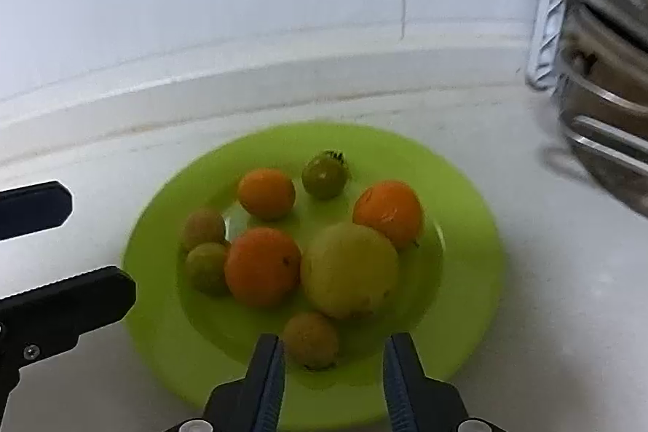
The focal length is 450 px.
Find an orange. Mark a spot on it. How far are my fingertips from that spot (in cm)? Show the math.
Where the fingertips would meet: pixel (336, 348), depth ≈ 12.9 cm
Orange: pixel (263, 258), depth ≈ 22.1 cm
Ahead = object depth - fingertip depth = 22.1 - 12.9 = 9.2 cm
Right of the fingertips ≈ -3.6 cm
Down from the fingertips ≈ -2.0 cm
Total distance = sqrt(ahead^2 + right^2 + down^2) = sqrt(9.2^2 + (-3.6)^2 + (-2.0)^2) = 10.1 cm
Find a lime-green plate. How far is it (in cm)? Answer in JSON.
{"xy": [199, 340], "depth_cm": 22.2}
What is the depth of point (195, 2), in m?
0.317
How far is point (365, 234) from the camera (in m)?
0.214
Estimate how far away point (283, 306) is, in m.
0.240
